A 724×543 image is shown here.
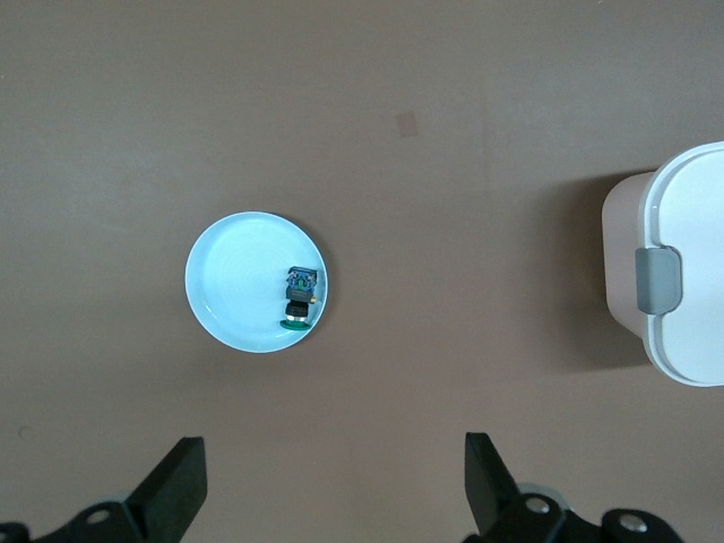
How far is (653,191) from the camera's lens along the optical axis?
404 mm

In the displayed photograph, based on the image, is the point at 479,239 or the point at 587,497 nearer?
the point at 479,239

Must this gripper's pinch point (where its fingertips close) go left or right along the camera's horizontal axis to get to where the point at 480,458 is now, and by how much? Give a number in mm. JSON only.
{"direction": "right", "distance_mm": 44}

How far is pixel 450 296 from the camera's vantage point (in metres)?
0.57

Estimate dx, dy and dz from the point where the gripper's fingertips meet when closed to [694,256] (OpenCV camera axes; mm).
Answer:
(317, -81, 241)

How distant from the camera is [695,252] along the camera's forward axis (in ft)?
1.33

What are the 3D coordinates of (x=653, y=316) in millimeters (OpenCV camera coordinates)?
(279, 39, 422)

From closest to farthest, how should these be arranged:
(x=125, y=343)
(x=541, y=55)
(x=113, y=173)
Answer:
(x=541, y=55)
(x=113, y=173)
(x=125, y=343)

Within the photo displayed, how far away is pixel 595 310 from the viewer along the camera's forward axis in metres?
0.57

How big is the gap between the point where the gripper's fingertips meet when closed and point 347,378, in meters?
0.44

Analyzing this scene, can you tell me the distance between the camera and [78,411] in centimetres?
61.9

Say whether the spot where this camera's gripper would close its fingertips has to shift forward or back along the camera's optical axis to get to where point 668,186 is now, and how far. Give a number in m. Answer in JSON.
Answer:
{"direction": "forward", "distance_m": 0.232}

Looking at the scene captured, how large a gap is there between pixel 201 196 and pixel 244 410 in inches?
11.69

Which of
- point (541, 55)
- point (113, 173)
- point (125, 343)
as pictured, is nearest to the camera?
point (541, 55)

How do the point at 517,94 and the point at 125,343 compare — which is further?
the point at 125,343

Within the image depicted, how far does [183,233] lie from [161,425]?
0.28m

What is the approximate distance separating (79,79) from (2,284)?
29.4cm

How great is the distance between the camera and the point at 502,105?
1.747 ft

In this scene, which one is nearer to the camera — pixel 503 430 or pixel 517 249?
pixel 517 249

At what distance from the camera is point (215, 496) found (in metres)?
0.64

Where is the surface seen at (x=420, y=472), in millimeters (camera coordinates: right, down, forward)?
(78, 278, 620)

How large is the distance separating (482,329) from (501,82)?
1.020 feet

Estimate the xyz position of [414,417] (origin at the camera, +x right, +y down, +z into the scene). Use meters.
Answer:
(0.068, 0.196, 0.605)

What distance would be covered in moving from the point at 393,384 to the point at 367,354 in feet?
0.18

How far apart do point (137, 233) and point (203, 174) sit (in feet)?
0.39

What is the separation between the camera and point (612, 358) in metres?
0.58

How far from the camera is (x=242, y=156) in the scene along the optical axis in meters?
0.55
